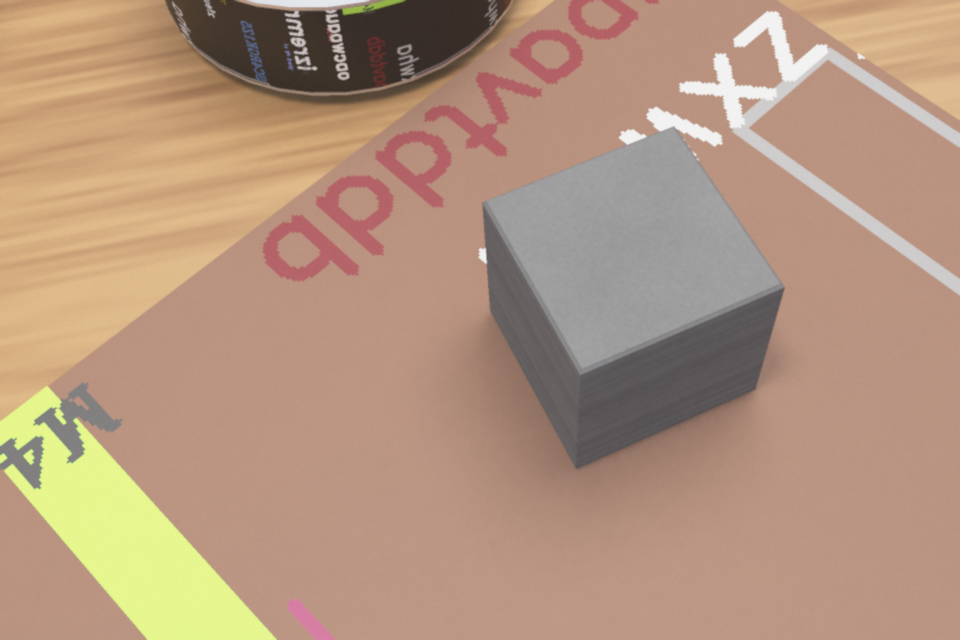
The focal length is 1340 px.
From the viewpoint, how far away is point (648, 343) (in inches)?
8.57

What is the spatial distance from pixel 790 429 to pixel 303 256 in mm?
103

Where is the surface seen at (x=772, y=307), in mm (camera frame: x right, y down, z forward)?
(49, -2, 227)

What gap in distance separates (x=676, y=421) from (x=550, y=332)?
0.130ft

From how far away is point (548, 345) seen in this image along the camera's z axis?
228mm

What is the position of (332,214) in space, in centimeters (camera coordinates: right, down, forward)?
(-3.1, -2.2, 27.9)

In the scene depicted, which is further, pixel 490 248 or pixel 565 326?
pixel 490 248

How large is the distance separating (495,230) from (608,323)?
0.091 feet

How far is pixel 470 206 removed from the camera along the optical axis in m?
0.279

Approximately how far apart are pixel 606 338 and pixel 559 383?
0.018 m

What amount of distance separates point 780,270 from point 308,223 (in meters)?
0.097

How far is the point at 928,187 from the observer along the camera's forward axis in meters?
0.276

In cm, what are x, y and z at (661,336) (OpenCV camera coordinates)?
(2.9, 0.3, 21.8)

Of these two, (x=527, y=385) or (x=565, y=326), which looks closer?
(x=565, y=326)

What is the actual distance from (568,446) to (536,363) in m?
0.016

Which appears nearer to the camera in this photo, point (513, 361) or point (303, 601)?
point (303, 601)

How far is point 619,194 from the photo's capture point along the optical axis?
0.232 meters

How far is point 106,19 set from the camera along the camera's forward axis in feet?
1.019

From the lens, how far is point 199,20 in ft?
0.935

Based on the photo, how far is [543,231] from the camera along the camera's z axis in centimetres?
22.9

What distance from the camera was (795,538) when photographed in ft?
0.784
